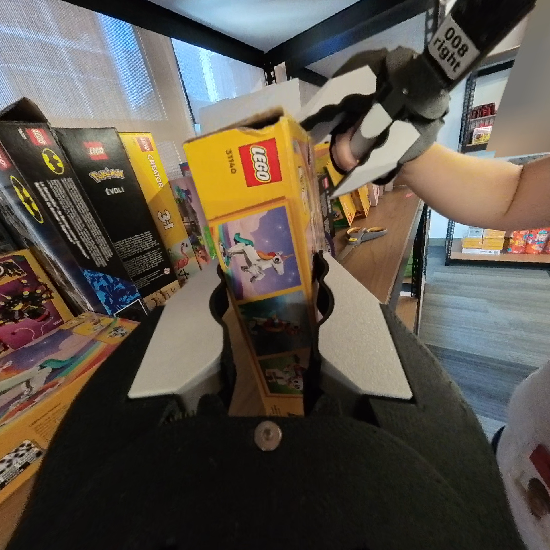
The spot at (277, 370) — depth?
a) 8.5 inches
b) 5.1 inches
b
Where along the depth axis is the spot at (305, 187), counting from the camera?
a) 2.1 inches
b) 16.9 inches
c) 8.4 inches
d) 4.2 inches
d
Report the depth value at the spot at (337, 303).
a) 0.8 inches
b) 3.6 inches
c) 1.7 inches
b
